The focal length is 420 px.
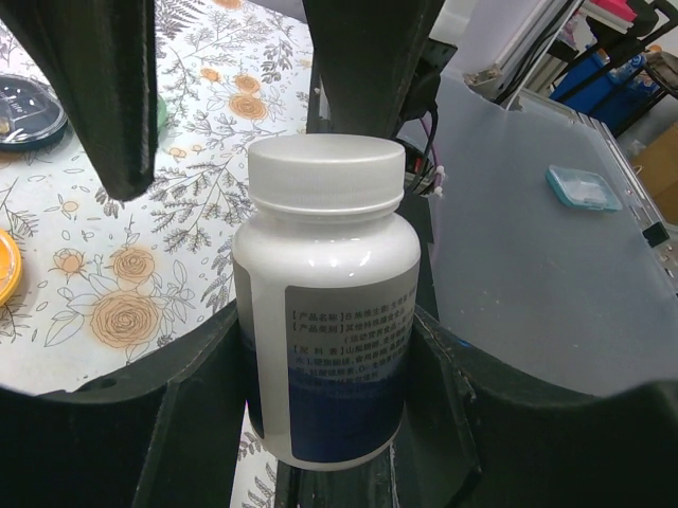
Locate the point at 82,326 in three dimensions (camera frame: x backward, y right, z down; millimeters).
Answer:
(-251, -152, 42)

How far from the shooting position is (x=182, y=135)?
1.221 ft

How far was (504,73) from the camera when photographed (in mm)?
653

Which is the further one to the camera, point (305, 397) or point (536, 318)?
point (536, 318)

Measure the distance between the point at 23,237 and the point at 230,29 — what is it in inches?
14.24

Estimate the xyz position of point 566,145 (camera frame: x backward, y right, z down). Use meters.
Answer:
(-0.671, 0.384, -0.183)

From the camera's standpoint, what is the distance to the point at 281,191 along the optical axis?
0.090m

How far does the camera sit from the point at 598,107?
210.8 centimetres

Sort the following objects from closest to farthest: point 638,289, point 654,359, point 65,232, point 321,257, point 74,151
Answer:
point 321,257, point 65,232, point 74,151, point 654,359, point 638,289

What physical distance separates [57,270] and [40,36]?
22.4cm

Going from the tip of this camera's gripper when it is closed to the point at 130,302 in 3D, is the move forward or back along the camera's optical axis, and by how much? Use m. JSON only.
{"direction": "forward", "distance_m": 0.121}

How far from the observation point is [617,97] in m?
2.066

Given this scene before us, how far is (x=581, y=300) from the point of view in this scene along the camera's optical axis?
0.451m

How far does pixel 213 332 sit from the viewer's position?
0.107 meters

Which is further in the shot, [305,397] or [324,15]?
[324,15]

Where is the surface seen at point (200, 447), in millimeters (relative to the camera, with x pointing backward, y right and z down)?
(-88, -28, 40)

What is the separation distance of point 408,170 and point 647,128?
2420mm

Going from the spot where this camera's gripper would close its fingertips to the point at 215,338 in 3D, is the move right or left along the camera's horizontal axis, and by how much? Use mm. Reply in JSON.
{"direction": "left", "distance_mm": 27}

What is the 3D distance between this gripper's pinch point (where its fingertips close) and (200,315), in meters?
0.161

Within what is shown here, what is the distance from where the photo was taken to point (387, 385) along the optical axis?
0.361 feet

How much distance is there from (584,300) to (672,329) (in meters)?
0.133

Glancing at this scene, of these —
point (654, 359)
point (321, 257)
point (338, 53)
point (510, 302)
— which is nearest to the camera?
point (321, 257)

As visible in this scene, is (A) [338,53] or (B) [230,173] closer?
(A) [338,53]

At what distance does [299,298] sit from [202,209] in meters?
0.264

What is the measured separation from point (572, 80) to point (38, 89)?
221.1 cm

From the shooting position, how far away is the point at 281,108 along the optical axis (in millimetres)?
448

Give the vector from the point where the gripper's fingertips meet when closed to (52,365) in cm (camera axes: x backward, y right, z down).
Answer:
(-8.5, -15.7, 4.3)
